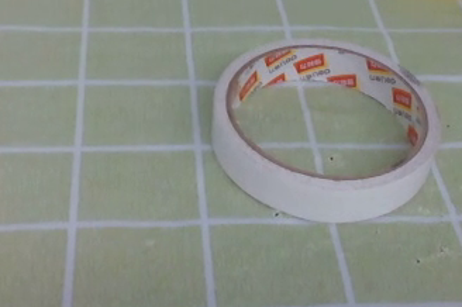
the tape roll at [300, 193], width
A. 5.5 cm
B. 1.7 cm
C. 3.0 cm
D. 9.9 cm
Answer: D
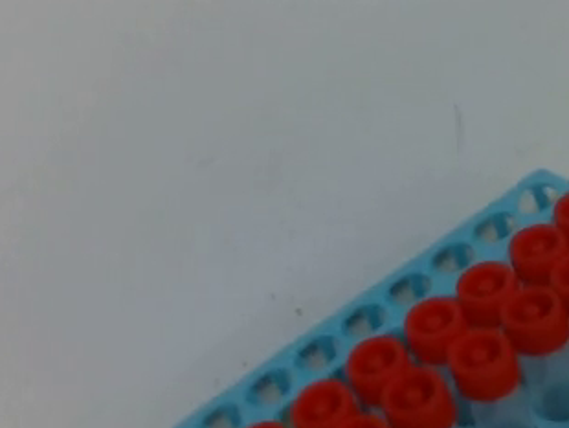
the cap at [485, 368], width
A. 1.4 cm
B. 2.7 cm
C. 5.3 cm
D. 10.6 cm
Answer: B
